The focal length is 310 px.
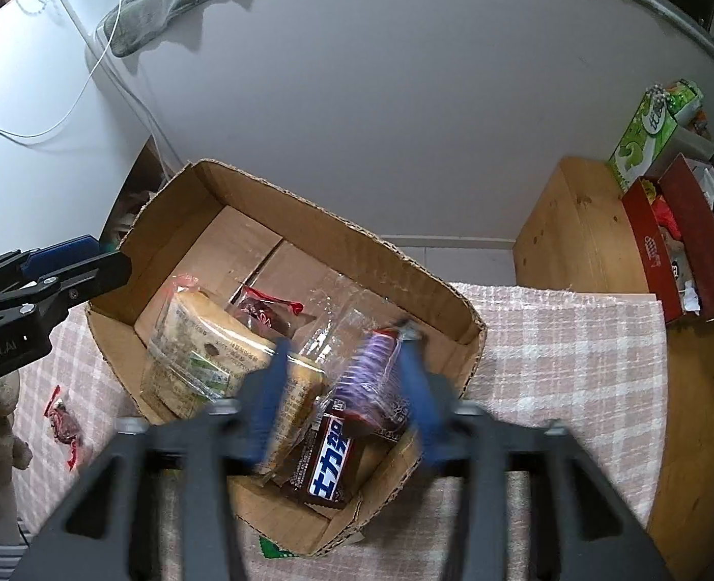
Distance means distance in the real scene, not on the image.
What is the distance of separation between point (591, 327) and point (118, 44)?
0.795 meters

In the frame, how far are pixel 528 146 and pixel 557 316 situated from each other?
52.3 centimetres

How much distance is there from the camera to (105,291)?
0.389ft

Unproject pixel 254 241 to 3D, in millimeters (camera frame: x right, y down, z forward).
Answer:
(-86, -40, 252)

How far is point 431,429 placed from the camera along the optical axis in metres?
0.074

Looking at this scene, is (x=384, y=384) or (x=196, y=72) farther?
(x=196, y=72)

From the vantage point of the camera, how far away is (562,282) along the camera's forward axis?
0.602 m

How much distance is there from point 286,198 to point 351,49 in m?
0.390

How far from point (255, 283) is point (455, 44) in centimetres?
47.3

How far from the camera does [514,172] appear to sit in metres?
0.637

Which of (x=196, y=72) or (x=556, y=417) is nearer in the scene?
(x=556, y=417)

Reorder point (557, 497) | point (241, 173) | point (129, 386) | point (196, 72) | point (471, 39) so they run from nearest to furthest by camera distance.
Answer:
point (557, 497) → point (129, 386) → point (241, 173) → point (471, 39) → point (196, 72)

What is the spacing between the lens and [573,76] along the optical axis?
0.363m

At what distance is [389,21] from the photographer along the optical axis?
0.347m

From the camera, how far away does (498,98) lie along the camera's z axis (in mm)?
456

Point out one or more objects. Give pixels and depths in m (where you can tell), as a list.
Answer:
- red-wrapped sweet [63, 422]
- dark red-trimmed packet [264, 310]: 0.214 m
- purple wrapped bar [371, 366]: 0.167 m
- wrapped bread loaf [203, 348]: 0.164 m

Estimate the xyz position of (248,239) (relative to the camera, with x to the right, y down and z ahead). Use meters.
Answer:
(-0.093, -0.043, 0.254)

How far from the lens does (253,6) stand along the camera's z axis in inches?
12.47
